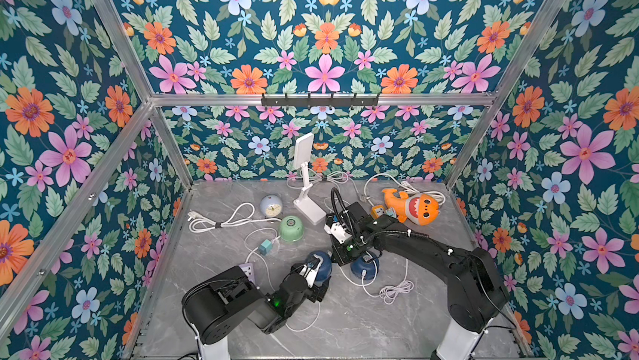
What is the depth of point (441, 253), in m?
0.53
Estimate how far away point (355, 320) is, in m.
0.85
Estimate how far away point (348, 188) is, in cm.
121.0
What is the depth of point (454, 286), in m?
0.48
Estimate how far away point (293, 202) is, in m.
1.14
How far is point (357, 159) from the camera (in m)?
1.18
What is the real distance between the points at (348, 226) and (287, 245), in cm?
33.2
